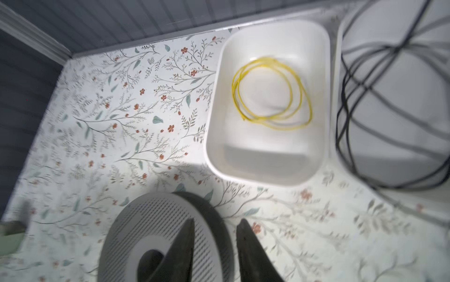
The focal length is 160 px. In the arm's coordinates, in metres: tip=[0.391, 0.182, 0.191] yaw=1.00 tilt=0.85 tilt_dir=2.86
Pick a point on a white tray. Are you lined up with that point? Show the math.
White tray: at (214, 136)
Spot straight below the gripper: (249, 208)
Gap right in the picture ~ -0.045 m
Gap up in the picture ~ 0.105 m
Picture right, in the arm's axes = (cos(yaw), sin(yaw)) = (cos(1.00), sin(1.00)) = (0.540, 0.841)
Picture up, in the arm's axes = (-sin(yaw), cos(yaw)) = (-0.841, 0.540)
Move = gap right * picture right + gap up * picture up = -0.045 * (0.540, 0.841) + 0.105 * (-0.841, 0.540) = (-0.113, 0.019) m
New position = tip + move = (0.391, 0.182) + (-0.113, 0.019) = (0.278, 0.201) m
Distance to move = sqrt((-0.113)**2 + 0.019**2) = 0.115 m
Lined up (within 0.02 m)? 0.115 >= 0.02, so no
